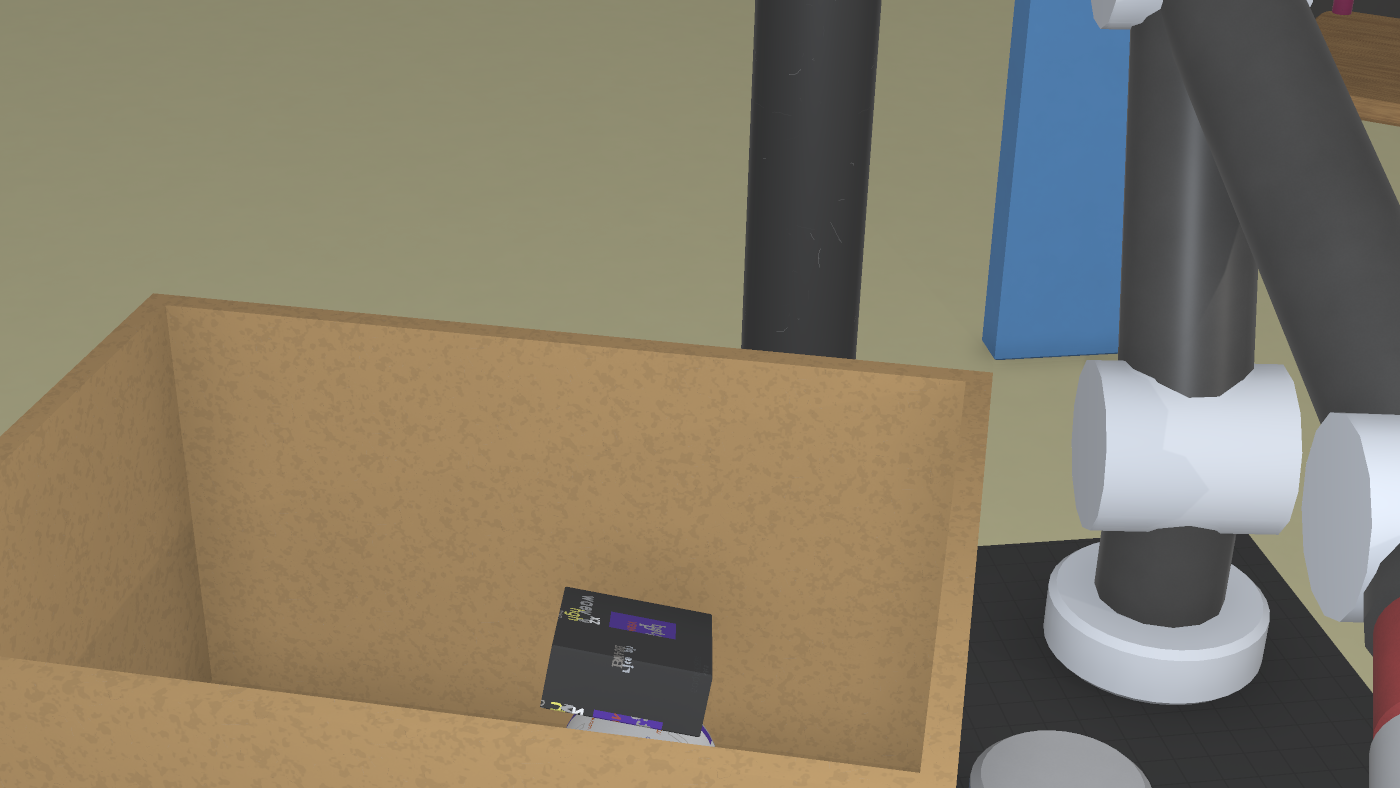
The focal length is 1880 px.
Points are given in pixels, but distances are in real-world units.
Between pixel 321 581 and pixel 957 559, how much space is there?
1.242 ft

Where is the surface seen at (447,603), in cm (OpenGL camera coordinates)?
(-12.6, -10.5, -93.9)

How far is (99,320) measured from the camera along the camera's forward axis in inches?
111.54

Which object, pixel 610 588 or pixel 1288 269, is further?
pixel 610 588

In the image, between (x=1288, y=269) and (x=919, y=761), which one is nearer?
(x=1288, y=269)

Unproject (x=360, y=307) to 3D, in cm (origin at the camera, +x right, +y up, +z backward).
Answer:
(-52.3, 13.3, -289.1)

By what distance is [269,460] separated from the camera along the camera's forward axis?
91.9cm

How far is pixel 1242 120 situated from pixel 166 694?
1.813ft

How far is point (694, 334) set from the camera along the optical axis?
9.275 feet

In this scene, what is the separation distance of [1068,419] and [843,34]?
1839 millimetres

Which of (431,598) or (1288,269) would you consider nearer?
(1288,269)

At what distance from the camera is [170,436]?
90.9 centimetres

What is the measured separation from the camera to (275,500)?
3.048 feet

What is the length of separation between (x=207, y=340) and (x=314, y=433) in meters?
0.067

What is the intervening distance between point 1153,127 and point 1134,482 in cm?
17.9

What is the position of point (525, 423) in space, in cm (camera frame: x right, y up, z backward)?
(-8.2, -1.4, -88.3)

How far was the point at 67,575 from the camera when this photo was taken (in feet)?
2.684

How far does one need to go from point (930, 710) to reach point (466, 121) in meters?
3.152

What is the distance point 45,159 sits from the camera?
3435 mm

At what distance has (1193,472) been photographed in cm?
93.8

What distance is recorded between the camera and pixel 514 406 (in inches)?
34.65
